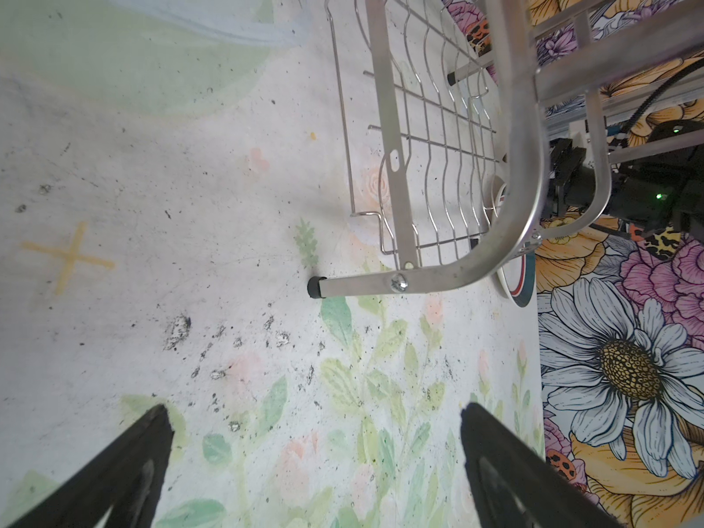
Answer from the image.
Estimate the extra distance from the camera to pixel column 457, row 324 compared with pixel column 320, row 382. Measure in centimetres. 18
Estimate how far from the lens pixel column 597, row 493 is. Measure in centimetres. 66
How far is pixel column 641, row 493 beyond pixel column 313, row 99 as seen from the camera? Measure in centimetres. 39
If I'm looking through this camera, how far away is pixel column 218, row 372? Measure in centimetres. 17
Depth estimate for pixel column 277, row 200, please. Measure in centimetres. 21
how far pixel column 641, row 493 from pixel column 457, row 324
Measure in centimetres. 56
